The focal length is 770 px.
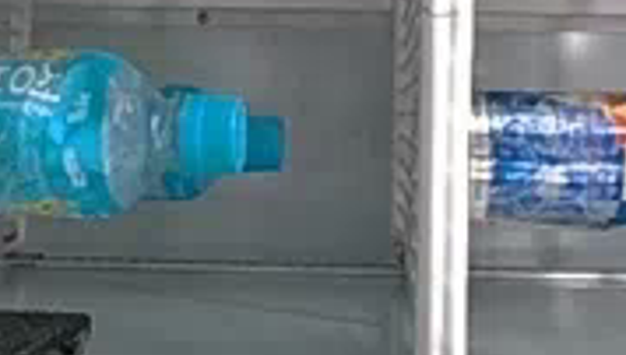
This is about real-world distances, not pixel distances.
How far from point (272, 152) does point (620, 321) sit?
0.215 m

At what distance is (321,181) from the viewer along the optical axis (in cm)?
57.9

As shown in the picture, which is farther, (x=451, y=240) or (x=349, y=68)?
(x=349, y=68)

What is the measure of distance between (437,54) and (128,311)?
0.930 feet

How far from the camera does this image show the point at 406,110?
52.8 cm

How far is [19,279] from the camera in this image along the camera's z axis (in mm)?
523

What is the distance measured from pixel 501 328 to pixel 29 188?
25.5cm

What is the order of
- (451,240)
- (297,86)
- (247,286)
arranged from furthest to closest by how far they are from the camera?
(297,86) → (247,286) → (451,240)

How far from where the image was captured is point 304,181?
581 millimetres

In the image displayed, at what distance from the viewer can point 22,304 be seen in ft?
1.507

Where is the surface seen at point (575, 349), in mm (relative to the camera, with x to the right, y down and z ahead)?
(128, 83, 372)

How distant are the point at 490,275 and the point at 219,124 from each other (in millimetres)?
320

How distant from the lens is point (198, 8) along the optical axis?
0.570 meters

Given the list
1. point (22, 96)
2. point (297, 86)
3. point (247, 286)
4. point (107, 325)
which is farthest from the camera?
point (297, 86)

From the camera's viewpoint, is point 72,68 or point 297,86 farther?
point 297,86

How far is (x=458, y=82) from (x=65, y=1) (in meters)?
0.430

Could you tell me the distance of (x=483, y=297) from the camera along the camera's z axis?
19.38 inches

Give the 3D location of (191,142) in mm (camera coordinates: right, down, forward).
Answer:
(-45, -14, 289)

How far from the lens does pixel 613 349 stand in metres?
0.371

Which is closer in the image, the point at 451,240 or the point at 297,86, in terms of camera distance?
the point at 451,240

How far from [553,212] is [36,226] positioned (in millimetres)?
431

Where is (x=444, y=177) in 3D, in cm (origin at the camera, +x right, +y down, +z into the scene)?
(4.0, 0.0, 23.0)

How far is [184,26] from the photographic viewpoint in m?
0.577
